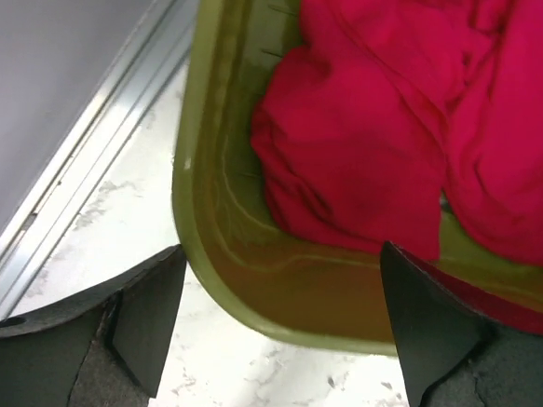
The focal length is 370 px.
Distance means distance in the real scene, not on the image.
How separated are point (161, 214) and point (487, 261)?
0.305m

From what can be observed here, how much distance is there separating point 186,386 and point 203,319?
0.233ft

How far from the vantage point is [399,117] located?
0.877 feet

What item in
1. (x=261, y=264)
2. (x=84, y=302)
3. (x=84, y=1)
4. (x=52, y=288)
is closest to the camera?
(x=84, y=302)

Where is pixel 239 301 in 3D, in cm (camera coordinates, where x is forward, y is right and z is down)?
(16.0, -1.4, 4.3)

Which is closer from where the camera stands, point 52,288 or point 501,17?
point 501,17

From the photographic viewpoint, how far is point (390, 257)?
0.442 feet

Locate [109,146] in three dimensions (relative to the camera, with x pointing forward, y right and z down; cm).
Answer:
(30.1, -13.2, -4.6)

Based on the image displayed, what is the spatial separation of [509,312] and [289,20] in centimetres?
26.2

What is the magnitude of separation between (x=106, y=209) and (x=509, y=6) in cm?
35.3

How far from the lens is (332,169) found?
28.2 cm

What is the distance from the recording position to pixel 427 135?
0.285 m

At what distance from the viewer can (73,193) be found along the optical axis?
303 mm

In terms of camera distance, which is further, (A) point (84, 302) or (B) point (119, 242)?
(B) point (119, 242)

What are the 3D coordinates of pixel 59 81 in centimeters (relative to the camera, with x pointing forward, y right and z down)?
(25.8, -14.8, -8.5)

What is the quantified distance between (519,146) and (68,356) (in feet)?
1.120

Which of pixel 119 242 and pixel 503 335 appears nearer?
pixel 503 335

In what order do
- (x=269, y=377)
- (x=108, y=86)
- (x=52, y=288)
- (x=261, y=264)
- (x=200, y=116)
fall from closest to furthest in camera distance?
1. (x=200, y=116)
2. (x=261, y=264)
3. (x=108, y=86)
4. (x=52, y=288)
5. (x=269, y=377)

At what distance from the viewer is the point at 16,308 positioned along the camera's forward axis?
1.032 feet

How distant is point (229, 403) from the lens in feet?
1.170

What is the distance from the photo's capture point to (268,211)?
307 millimetres

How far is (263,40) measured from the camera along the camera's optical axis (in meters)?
0.277

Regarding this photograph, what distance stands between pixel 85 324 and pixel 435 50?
27.7cm
